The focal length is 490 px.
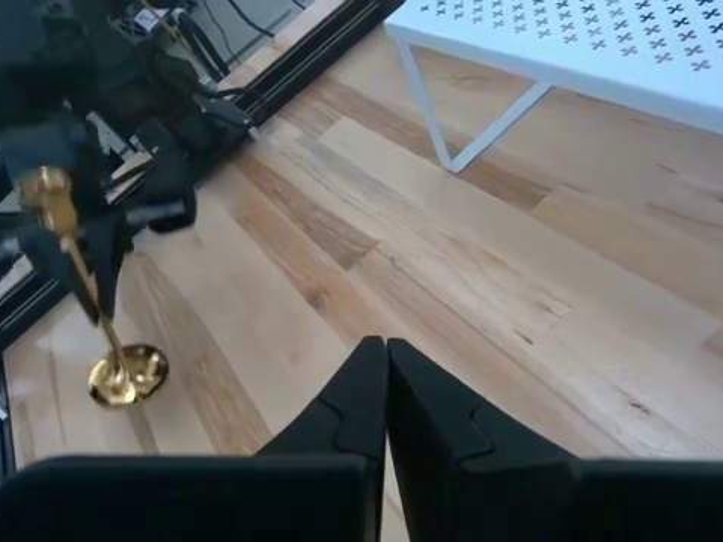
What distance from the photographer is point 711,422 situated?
27.2 centimetres

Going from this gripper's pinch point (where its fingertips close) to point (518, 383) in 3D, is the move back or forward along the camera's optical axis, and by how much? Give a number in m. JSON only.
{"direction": "forward", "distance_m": 0.214}

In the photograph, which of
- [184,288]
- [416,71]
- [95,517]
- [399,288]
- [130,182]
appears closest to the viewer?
[95,517]

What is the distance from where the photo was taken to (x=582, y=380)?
310 millimetres

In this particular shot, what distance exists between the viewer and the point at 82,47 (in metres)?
0.394

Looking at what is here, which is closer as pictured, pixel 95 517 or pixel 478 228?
pixel 95 517

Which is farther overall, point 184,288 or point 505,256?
point 184,288

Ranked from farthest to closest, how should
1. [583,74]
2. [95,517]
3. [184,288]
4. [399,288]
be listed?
[184,288] → [399,288] → [583,74] → [95,517]

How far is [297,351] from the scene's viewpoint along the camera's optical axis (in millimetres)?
407

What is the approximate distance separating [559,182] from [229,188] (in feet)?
1.203

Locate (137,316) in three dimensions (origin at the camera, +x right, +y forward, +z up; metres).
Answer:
(-0.241, 0.517, -0.049)

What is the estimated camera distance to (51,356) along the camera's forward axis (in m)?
0.537

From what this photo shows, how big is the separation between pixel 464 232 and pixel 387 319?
97 mm

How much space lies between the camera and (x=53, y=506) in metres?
0.033

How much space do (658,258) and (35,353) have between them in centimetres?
62.9

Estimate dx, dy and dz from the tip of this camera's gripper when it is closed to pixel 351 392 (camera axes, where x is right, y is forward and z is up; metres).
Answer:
(-0.007, -0.034, 0.001)

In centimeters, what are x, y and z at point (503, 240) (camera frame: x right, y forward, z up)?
(11.1, 39.0, 2.4)

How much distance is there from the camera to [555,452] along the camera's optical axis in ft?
0.203

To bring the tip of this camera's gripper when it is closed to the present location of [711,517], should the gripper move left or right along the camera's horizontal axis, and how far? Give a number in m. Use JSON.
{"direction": "right", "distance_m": 0.020}

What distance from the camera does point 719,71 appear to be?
0.208 meters

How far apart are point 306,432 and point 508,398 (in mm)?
283

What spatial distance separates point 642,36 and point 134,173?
637 millimetres

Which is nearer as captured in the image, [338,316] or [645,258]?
[645,258]

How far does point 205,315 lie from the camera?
0.476 m

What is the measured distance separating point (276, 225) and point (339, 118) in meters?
0.158

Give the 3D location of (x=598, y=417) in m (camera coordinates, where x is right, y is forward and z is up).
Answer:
(0.140, 0.294, -0.087)

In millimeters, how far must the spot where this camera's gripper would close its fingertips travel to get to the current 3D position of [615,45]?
217
